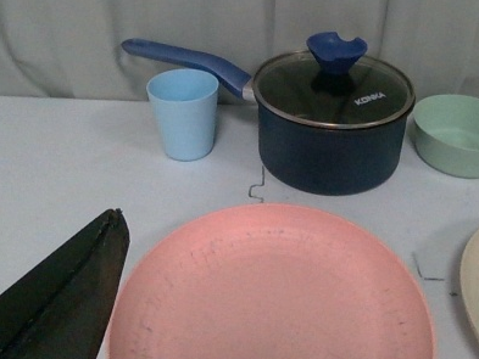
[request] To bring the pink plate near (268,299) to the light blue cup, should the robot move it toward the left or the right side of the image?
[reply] Left.
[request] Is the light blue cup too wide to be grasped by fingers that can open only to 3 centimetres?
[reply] Yes.
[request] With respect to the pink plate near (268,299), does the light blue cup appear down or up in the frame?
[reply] Up.
